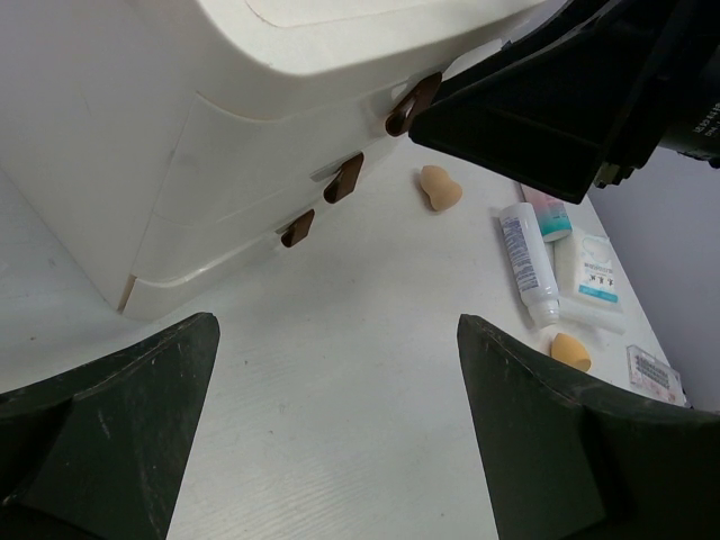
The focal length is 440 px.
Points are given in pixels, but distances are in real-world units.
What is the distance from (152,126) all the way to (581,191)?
17.4cm

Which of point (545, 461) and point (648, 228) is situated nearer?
point (545, 461)

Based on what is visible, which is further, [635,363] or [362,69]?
[635,363]

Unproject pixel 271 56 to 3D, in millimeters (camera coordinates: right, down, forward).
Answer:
(-22, -60, 121)

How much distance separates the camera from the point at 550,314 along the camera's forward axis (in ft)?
1.704

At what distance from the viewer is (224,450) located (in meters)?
0.309

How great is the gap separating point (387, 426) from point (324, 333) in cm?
9.9

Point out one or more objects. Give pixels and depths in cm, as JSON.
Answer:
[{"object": "white tube", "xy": [528, 251], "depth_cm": 53.8}]

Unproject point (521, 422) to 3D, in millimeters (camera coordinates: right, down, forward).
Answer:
(36, 32, 94)

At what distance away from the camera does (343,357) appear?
388mm

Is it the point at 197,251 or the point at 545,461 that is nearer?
the point at 545,461

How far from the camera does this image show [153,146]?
16.5 centimetres

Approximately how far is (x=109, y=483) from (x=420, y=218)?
1.474ft

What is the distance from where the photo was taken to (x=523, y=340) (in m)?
0.525

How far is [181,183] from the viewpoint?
0.563 ft

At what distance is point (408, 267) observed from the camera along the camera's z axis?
1.539 feet

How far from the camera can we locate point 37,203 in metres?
0.283

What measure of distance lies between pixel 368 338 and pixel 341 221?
120 mm
